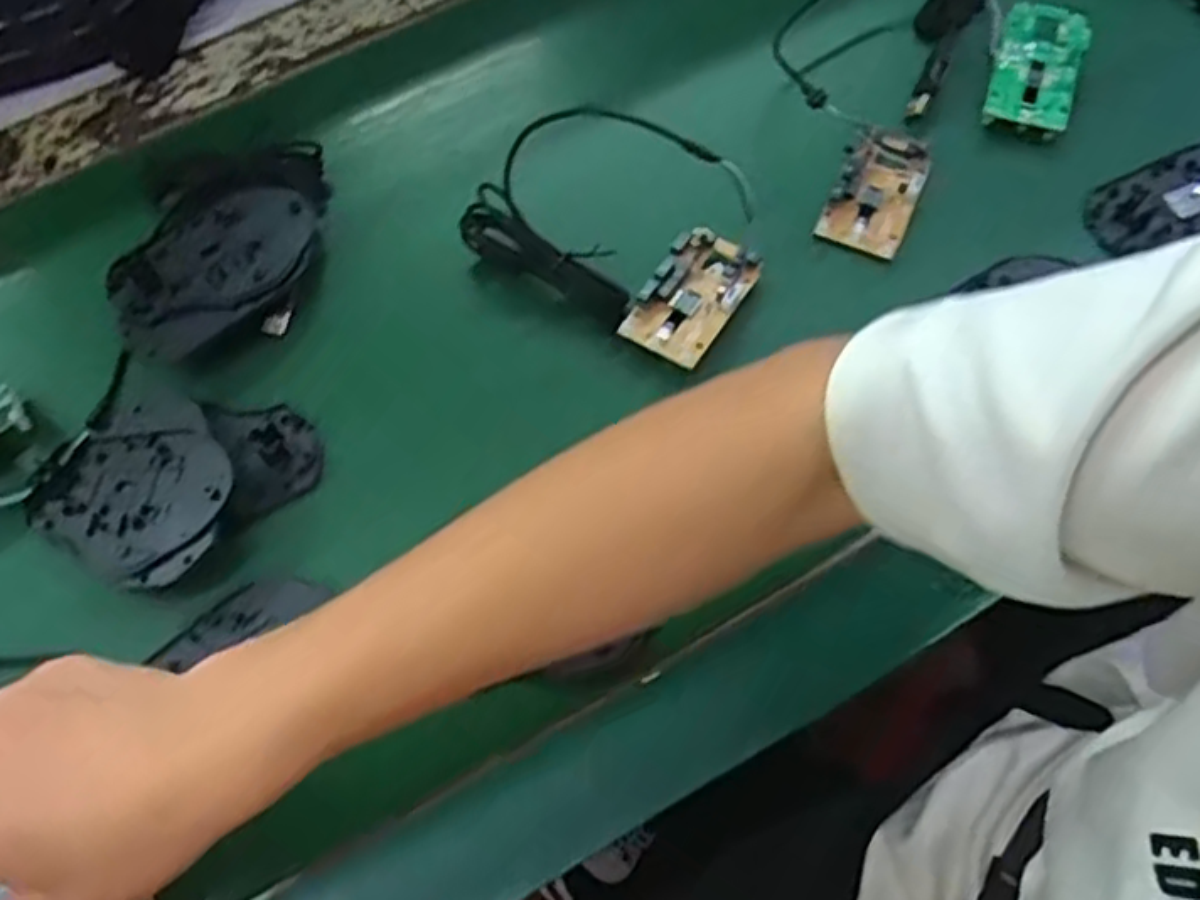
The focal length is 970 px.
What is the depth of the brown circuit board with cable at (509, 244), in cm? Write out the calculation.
Edges: (506, 153), (754, 286)
True span: about 14.7 cm
Span in pixels = sqrt((754 - 506)^2 + (286 - 153)^2) = 281 px
Distance from the camera = focal length * true span / span in pixels = 970 * 14.7 / 281 = 50.7 cm
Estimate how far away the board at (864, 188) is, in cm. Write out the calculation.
Edges: (900, 132), (853, 250)
True span: about 6.9 cm
Span in pixels = sqrt((900 - 853)^2 + (250 - 132)^2) = 127 px
Distance from the camera = focal length * true span / span in pixels = 970 * 6.9 / 127 = 52.7 cm
